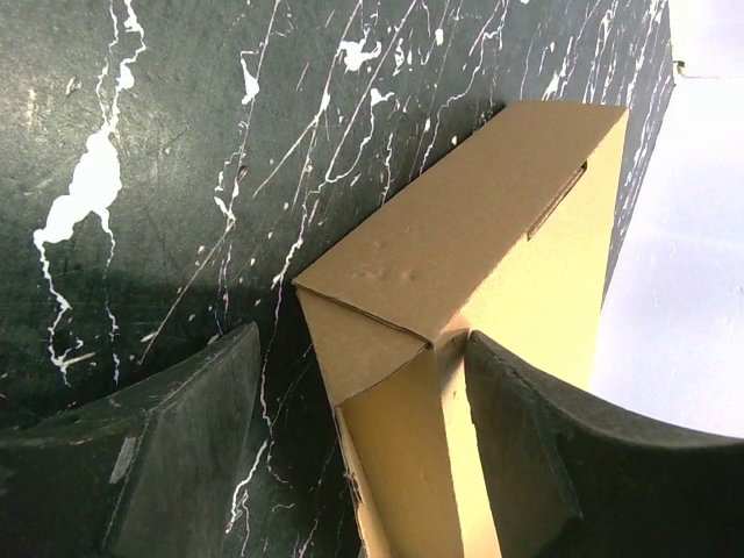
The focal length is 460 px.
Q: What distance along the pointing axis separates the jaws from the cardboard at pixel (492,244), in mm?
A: 28 mm
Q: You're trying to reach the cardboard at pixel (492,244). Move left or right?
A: right
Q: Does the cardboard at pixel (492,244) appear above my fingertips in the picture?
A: yes
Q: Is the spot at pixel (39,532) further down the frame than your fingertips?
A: yes
